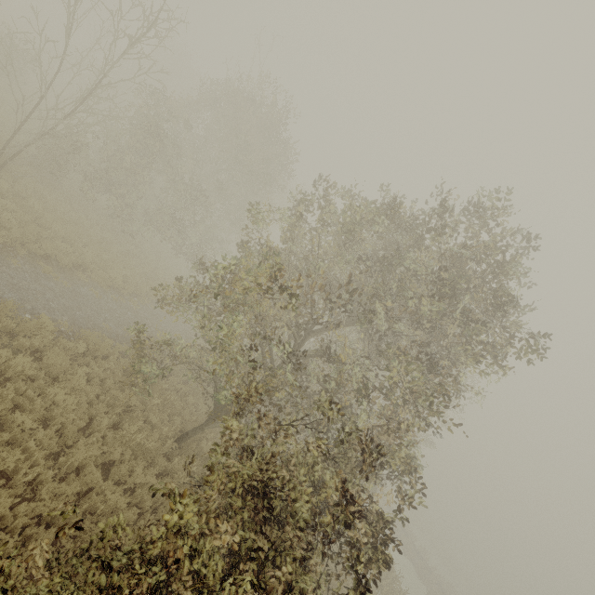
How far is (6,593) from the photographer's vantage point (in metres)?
2.06

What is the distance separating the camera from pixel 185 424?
11.9m

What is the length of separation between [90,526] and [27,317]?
18.7 feet

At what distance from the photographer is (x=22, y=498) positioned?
603 cm

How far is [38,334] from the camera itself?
878cm

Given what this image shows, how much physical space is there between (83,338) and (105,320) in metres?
2.57

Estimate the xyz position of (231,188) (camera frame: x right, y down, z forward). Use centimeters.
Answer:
(-518, -863, 2352)

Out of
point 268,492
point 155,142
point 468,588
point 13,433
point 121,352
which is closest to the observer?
point 268,492

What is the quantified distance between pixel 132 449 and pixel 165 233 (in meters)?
13.3

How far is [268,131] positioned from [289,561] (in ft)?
67.3

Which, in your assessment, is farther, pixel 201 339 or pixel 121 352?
pixel 201 339

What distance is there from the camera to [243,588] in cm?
310

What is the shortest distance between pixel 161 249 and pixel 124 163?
9178mm

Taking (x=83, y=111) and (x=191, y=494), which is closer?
(x=191, y=494)

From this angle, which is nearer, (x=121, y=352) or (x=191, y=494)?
(x=191, y=494)

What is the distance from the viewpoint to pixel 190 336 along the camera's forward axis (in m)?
19.5

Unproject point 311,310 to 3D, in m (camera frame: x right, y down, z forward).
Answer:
(0.48, 0.45, 9.86)

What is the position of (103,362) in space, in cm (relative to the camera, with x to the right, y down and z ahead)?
(-661, 220, 1014)

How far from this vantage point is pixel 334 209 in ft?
31.6

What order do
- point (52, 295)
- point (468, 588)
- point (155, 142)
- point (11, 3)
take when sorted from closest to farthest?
point (52, 295), point (155, 142), point (11, 3), point (468, 588)

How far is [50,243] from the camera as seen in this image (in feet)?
38.1
